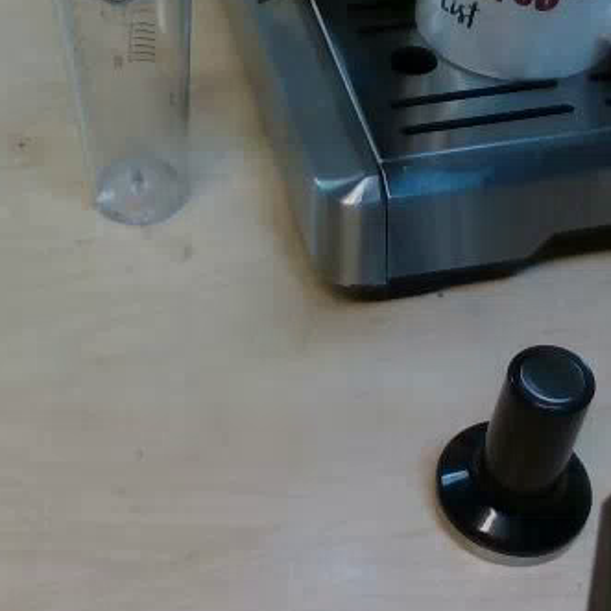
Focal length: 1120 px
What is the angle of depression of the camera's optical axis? 49°
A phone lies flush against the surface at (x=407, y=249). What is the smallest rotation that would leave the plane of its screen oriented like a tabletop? 78°
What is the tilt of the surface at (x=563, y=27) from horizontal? 86°
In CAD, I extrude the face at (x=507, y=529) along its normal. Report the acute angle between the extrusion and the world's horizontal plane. 66°
